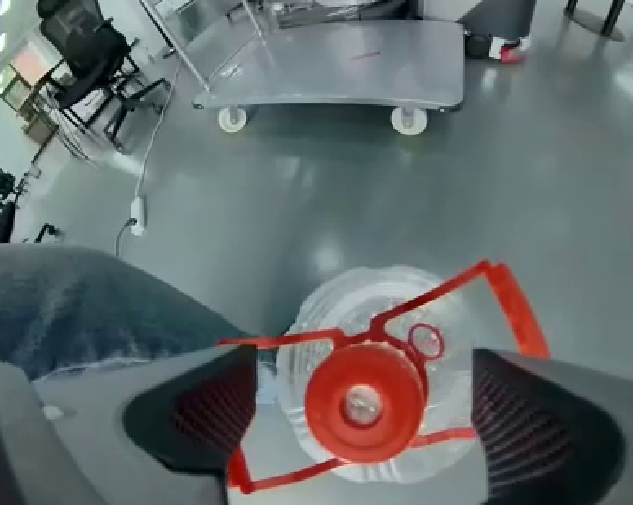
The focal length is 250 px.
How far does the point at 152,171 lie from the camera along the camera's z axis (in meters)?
1.168

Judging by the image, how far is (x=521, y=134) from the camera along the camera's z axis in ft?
2.071

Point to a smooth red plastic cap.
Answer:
(361, 406)

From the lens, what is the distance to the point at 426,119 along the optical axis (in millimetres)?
696

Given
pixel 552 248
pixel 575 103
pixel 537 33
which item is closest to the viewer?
pixel 552 248

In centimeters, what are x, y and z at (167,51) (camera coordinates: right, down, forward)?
(-176.4, -215.7, 209.7)

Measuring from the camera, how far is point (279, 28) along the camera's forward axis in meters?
1.079

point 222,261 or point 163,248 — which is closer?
point 222,261

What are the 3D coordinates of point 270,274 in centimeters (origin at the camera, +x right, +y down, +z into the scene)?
(-14.0, 6.7, 74.7)

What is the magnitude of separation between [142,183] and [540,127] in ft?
5.977

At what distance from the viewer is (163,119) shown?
137.4cm

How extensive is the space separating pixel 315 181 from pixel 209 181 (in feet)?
1.567

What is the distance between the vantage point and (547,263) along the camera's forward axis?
496mm

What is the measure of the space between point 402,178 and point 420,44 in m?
0.551

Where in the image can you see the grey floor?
[602, 184]

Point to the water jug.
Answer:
(354,298)

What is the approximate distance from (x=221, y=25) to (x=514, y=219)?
10.766ft

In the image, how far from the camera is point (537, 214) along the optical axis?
0.542 meters

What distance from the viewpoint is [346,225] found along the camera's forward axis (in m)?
0.723

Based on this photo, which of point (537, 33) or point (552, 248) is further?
point (537, 33)
